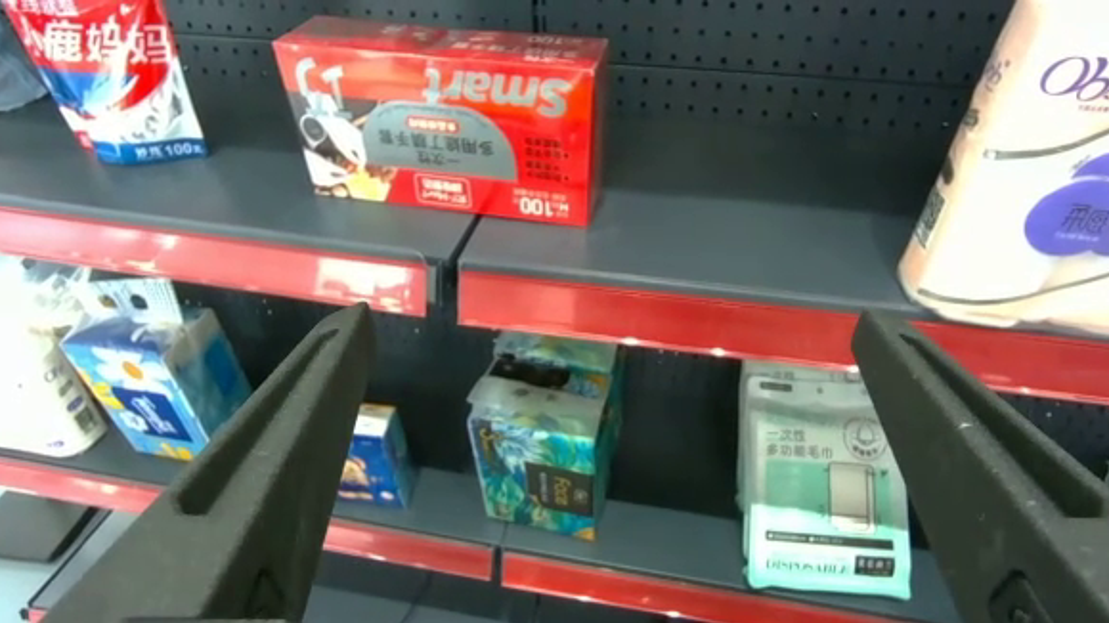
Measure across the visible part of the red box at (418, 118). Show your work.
True size ≈ 22.9 cm
Opposite edges: (294, 108), (598, 133)
Apparent size = √((598 - 294)² + (133 - 108)²) = 305 px
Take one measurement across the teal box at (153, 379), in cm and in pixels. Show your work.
True size ≈ 15.6 cm
Opposite edges: (108, 411), (223, 332)
Apparent size = √((223 - 108)² + (411 - 332)²) = 140 px
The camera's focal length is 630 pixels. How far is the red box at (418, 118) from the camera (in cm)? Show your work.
Distance from the camera = focal length × true size / apparent size = 630 × 22.9 / 305 = 47.3 cm
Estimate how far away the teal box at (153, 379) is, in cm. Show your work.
Distance from the camera = focal length × true size / apparent size = 630 × 15.6 / 140 = 70.2 cm
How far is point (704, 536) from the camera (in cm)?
73.6
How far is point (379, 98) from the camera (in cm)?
45.1
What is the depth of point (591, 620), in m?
0.960
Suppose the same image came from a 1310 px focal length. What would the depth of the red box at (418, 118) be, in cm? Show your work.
Distance from the camera = focal length × true size / apparent size = 1310 × 22.9 / 305 = 98.4 cm
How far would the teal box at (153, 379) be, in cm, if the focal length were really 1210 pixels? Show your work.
Distance from the camera = focal length × true size / apparent size = 1210 × 15.6 / 140 = 134.8 cm
